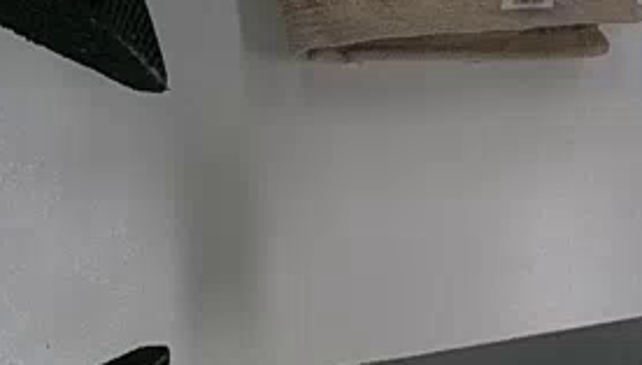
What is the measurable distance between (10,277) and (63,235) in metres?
0.025

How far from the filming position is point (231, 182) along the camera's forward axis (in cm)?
21.7

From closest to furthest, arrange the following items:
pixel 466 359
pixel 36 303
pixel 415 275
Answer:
1. pixel 36 303
2. pixel 415 275
3. pixel 466 359

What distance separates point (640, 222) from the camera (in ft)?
0.829

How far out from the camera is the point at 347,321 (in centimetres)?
22.6

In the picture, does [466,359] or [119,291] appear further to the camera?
[466,359]

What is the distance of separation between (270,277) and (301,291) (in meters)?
0.015

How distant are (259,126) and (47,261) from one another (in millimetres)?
98

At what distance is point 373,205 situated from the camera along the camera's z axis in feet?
0.746

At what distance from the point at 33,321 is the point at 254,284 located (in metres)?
0.086

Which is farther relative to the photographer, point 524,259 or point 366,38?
point 524,259

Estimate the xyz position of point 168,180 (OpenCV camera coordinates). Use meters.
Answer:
(-0.061, -0.001, 0.212)

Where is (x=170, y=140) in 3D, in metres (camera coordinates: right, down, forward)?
(-0.060, -0.016, 0.212)

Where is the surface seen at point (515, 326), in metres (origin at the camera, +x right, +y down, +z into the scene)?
(0.097, 0.072, 0.241)

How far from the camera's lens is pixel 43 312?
0.205 meters

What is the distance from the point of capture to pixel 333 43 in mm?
207

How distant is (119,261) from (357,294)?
0.100 metres

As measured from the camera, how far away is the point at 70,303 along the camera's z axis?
0.206 meters

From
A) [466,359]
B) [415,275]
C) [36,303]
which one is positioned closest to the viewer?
[36,303]

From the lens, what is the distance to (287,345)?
22.2cm

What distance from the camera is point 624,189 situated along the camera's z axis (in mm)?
251

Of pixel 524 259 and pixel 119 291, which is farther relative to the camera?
pixel 524 259

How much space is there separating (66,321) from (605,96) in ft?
0.881
